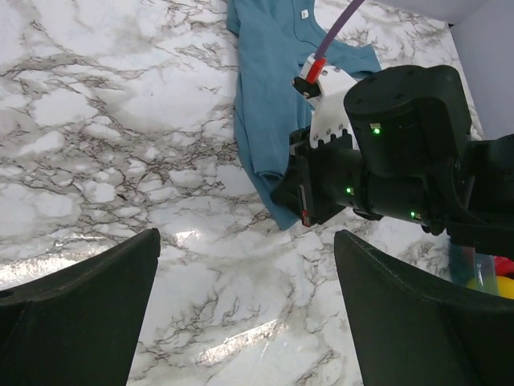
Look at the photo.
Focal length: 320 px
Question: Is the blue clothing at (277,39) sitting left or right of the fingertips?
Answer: right

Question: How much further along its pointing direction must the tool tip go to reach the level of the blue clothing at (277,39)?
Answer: about 14.8 inches

